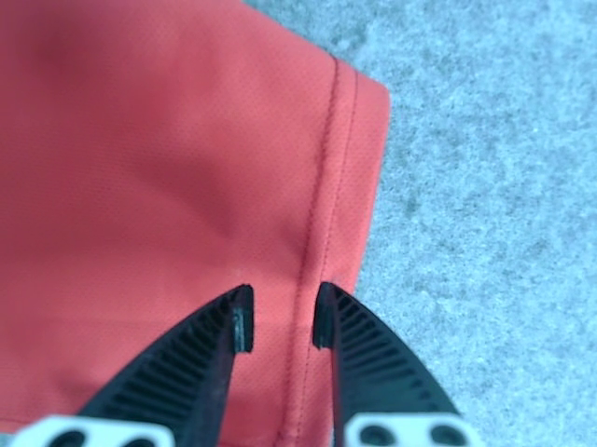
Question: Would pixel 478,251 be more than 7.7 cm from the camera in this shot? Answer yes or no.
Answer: yes

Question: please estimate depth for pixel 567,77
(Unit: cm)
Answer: 14.7 cm

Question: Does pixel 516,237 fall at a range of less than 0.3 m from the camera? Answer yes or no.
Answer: yes

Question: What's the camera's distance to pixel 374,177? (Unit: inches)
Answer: 5.3 in

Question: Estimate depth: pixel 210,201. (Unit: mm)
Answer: 140 mm

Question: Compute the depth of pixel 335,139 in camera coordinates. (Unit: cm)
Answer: 13.0 cm

